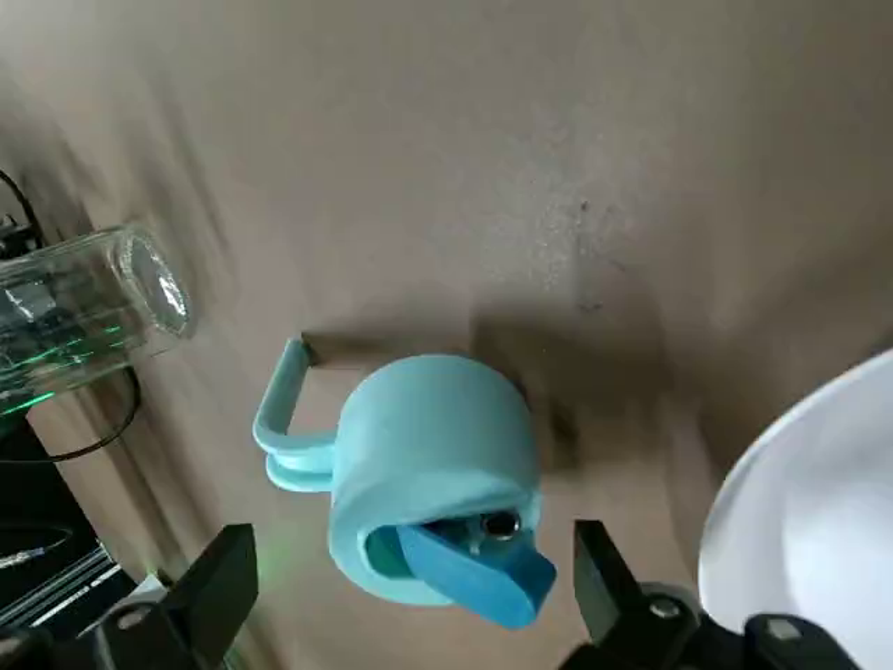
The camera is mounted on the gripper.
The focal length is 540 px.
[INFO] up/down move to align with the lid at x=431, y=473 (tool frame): up 22 mm
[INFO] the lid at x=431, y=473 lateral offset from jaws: right 4 mm
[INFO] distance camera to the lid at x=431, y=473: 136 mm
